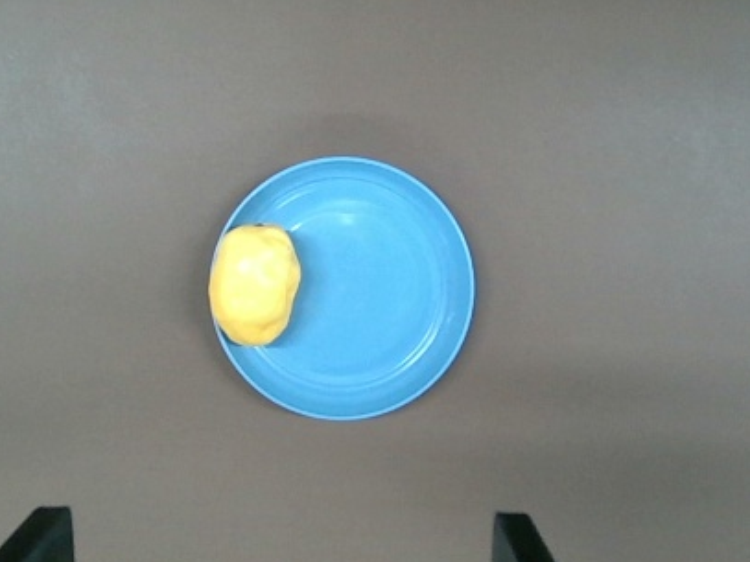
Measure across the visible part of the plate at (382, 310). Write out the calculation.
Actual size: about 19.7 cm
Edges: (340, 419), (355, 156)
Apparent size = sqrt((355 - 340)^2 + (419 - 156)^2) = 263 px
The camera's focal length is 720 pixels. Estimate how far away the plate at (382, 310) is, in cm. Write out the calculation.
Depth = focal length * actual size / apparent size = 720 * 19.7 / 263 = 53.9 cm
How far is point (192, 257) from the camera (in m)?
0.549
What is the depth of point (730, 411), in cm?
55.2
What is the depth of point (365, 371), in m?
0.551
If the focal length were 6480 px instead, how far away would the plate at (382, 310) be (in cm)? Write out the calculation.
Depth = focal length * actual size / apparent size = 6480 * 19.7 / 263 = 485.4 cm
